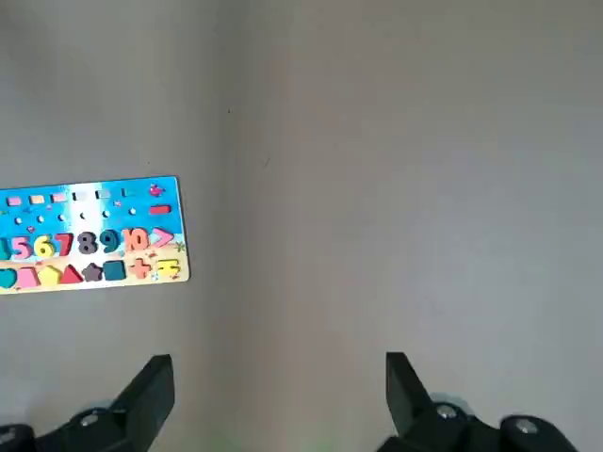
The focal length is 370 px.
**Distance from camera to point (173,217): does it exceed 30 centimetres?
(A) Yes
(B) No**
A

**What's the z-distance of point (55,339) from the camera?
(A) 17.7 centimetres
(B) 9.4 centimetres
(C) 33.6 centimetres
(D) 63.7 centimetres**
D

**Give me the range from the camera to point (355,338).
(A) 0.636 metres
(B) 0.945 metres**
A

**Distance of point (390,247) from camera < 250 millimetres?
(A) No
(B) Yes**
A

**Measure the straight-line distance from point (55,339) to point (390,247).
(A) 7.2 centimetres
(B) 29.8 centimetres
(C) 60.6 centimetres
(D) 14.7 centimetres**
C

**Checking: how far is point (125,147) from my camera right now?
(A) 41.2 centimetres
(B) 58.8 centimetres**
B

